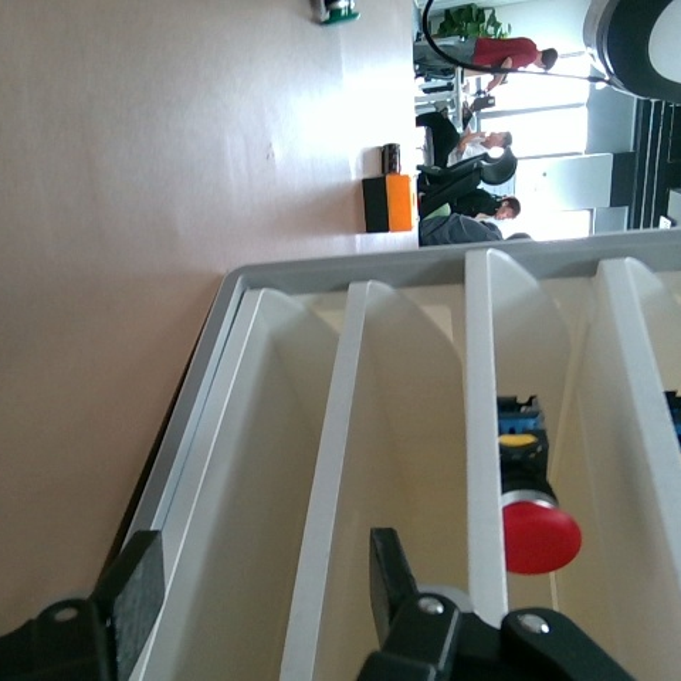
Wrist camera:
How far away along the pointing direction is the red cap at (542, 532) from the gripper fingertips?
Estimated 4.7 cm.
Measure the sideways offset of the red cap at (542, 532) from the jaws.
About 10.4 cm right, I think.
